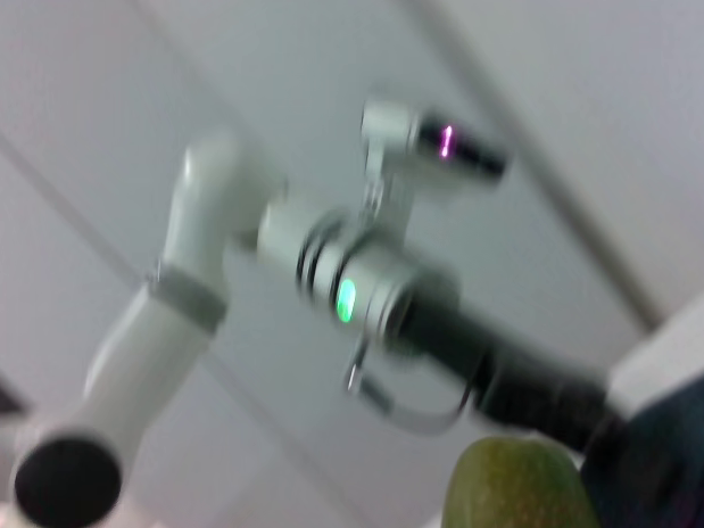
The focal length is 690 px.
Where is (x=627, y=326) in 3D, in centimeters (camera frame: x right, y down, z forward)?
(53.3, 12.0, 134.1)

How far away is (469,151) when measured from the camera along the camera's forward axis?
39.8 cm

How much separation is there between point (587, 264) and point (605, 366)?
214mm

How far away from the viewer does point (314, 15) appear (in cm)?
119.9

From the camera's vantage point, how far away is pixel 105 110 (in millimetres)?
1281

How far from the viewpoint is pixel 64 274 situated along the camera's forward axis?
134.9 centimetres

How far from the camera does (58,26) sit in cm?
124.8

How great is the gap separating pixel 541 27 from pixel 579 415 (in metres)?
0.59

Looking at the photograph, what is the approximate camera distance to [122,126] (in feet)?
4.23

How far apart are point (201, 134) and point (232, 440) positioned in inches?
25.05

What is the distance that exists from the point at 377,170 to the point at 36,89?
1.07 meters

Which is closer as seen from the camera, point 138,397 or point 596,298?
point 138,397

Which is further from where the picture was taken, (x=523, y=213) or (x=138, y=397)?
(x=523, y=213)

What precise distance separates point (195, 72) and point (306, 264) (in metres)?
0.94

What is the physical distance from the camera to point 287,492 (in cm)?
147.9

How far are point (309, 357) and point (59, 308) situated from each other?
500 mm

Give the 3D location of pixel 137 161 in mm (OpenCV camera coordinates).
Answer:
(-404, -194, 1305)

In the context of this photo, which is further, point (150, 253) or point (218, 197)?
point (150, 253)

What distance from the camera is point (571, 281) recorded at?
52.20 inches

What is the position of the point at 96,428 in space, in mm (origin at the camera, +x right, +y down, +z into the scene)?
(-162, 104, 439)

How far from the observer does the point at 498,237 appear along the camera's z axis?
4.303ft
